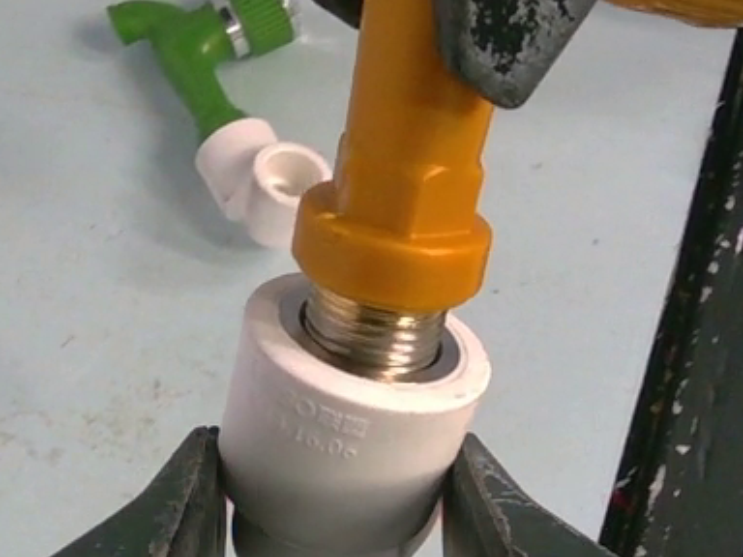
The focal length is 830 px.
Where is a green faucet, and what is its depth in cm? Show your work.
Position in the image: (238, 26)
Edges: (162, 70), (290, 0)
Apparent size = sqrt((290 - 162)**2 + (70 - 0)**2) = 146 px
Physical size ~ 6.7 cm
Depth = focal length * physical size / apparent size = 830 * 6.7 / 146 = 38.1 cm
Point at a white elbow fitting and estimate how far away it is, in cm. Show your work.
Position in the image: (341, 441)
Edges: (223, 419), (441, 479)
Apparent size = sqrt((441 - 223)**2 + (479 - 419)**2) = 226 px
Physical size ~ 3.3 cm
Depth = focal length * physical size / apparent size = 830 * 3.3 / 226 = 12.1 cm
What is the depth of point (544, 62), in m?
0.093
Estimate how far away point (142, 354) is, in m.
0.367
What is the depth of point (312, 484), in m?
0.115
